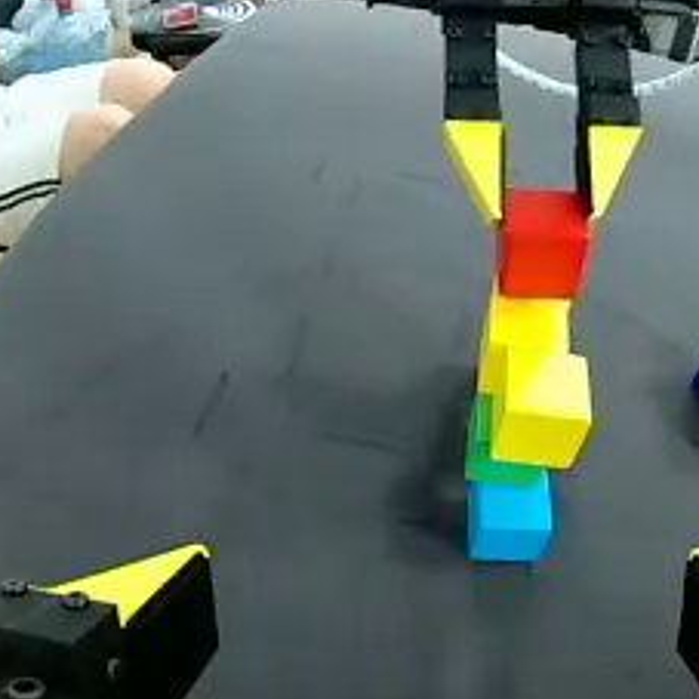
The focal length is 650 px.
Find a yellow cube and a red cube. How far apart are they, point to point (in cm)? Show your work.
Yellow cube: at (543, 417), depth ~ 21.7 cm
Red cube: at (543, 232), depth ~ 22.6 cm
Difference across the image ~ 6.4 cm
Depth difference = 22.6 - 21.7 = 0.9 cm
Total distance = sqrt(difference across the image**2 + depth difference**2) = sqrt(6.4**2 + 0.9**2) = 6.5 cm
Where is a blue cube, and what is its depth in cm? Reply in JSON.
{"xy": [509, 531], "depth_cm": 24.9}
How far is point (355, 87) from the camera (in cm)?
57.1
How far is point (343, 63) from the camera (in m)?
0.612
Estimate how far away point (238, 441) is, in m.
0.292
